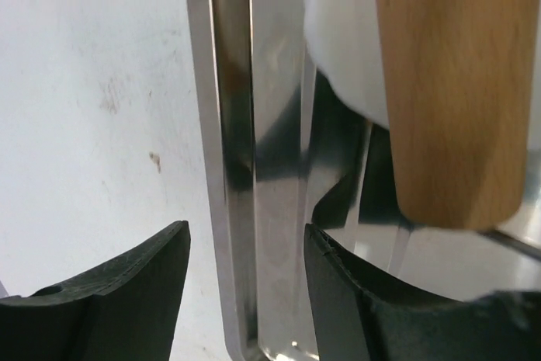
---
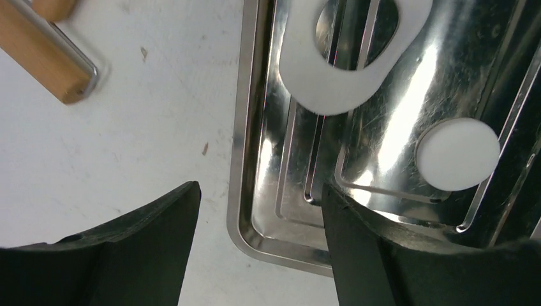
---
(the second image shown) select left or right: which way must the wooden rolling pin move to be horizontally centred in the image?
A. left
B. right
B
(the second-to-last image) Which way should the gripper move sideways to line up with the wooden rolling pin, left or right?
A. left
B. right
B
